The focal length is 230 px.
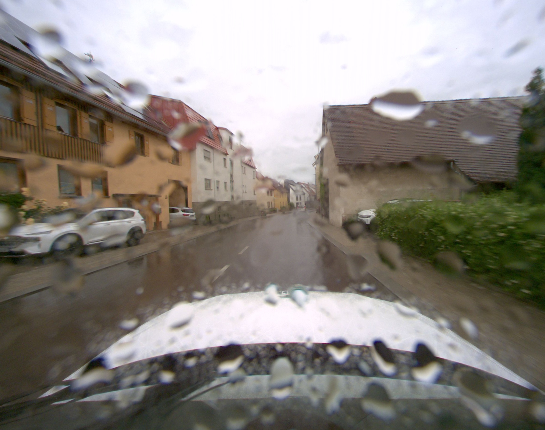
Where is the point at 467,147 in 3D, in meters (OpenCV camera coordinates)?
(12.47, -4.23, 13.58)

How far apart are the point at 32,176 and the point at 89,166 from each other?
8.01 feet

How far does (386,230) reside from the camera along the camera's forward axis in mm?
7298

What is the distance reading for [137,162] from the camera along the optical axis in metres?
14.6

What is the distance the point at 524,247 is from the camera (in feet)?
9.44

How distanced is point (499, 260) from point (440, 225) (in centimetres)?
143

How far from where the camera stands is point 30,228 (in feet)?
23.3

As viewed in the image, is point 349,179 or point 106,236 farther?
point 349,179

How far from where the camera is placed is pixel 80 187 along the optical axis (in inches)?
436

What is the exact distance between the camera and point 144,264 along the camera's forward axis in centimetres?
1073

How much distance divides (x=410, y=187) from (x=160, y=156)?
17404mm

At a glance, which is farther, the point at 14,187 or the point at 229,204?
the point at 229,204

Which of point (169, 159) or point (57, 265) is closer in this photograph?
point (57, 265)

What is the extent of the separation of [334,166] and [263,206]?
35.9 meters

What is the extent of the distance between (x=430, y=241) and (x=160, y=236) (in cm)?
1360

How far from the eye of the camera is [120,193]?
13.3 metres

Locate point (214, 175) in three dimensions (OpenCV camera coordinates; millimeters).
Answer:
(-6095, -4176, 24432)

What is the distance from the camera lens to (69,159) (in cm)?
1059

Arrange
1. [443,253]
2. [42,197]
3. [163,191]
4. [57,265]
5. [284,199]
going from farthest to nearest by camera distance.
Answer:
[284,199] > [163,191] > [42,197] > [57,265] > [443,253]

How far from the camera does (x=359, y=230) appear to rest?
1263cm

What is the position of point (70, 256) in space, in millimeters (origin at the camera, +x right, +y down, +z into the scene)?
(-6375, 1270, 7603)

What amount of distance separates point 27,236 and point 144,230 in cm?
422

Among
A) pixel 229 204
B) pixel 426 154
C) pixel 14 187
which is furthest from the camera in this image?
pixel 229 204
